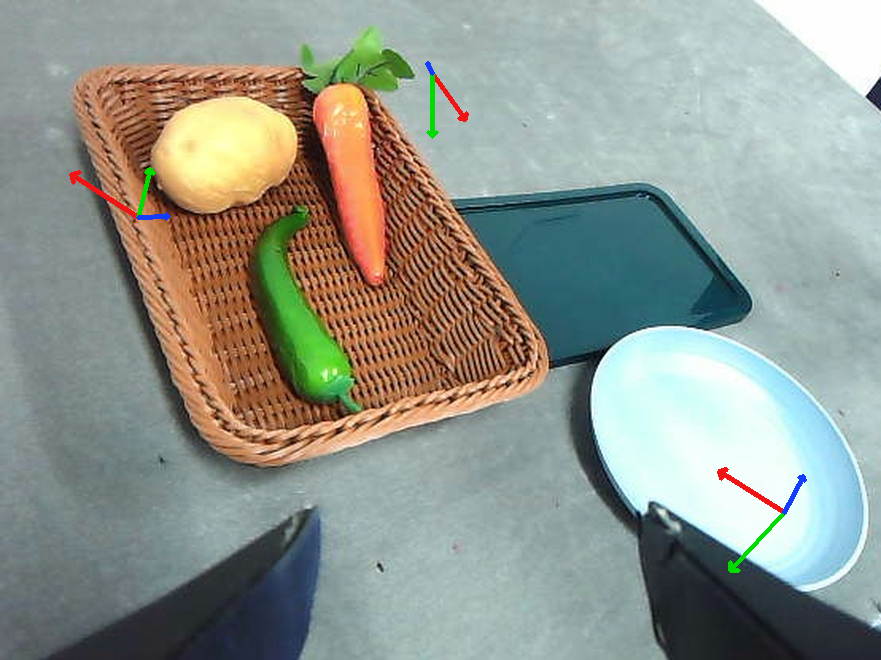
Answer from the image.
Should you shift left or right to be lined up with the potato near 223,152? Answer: left
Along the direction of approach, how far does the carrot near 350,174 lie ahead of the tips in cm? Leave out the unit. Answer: 37.2
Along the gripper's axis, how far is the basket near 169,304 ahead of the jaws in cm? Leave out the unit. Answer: 22.8
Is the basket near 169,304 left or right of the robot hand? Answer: left
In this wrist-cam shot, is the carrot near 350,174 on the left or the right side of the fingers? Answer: left
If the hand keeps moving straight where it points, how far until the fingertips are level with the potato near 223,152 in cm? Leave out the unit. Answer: 33.6
